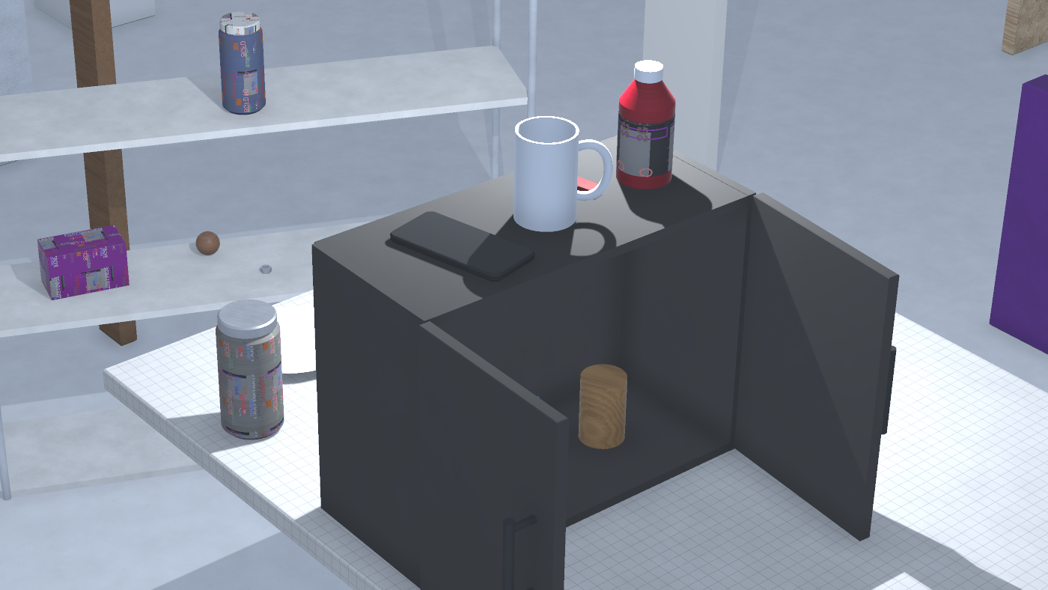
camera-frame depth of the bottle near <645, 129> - 2.4 meters
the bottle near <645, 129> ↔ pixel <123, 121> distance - 1.3 meters
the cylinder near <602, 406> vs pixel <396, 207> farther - Pixel <396, 207>
